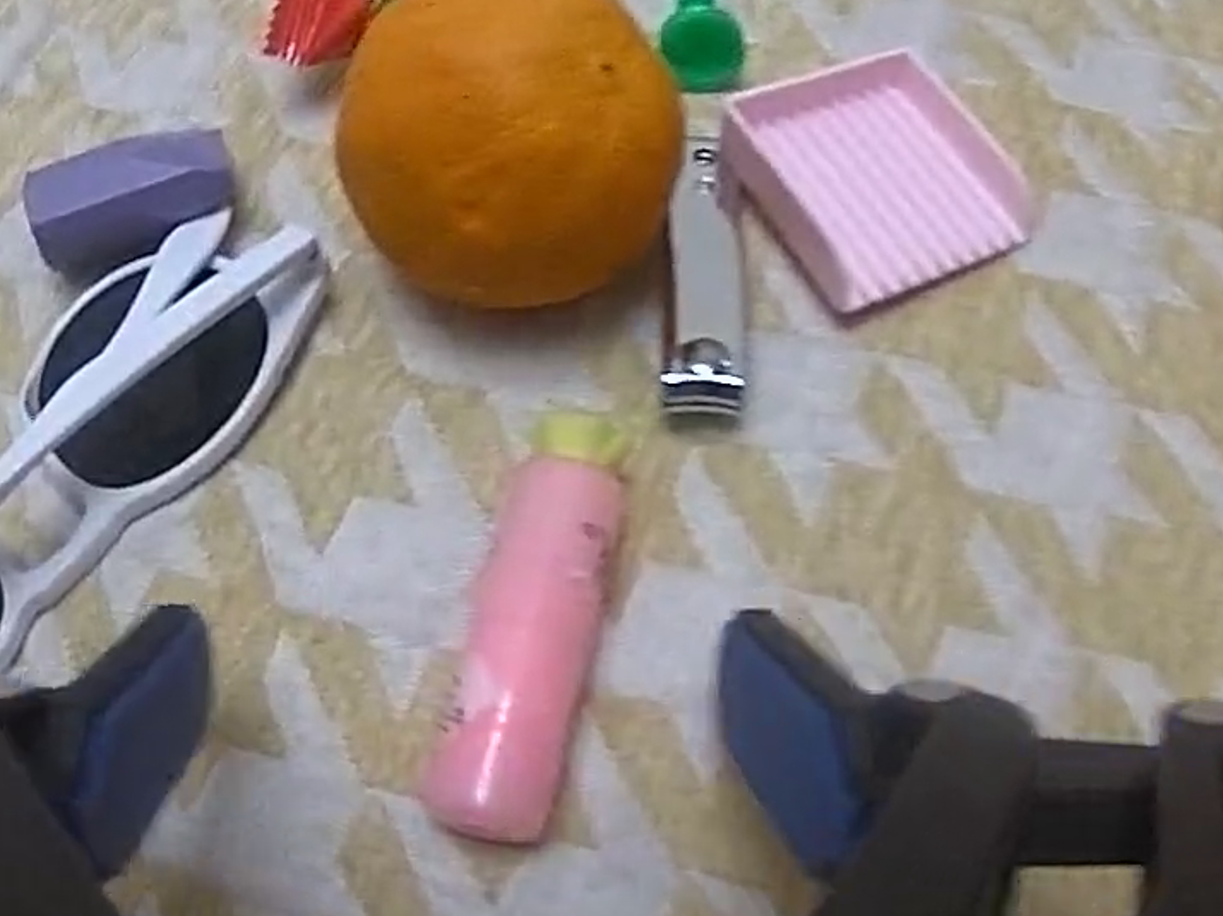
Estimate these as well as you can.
### narrower than 3 centimeters, the bottle @ column 492, row 779?
yes

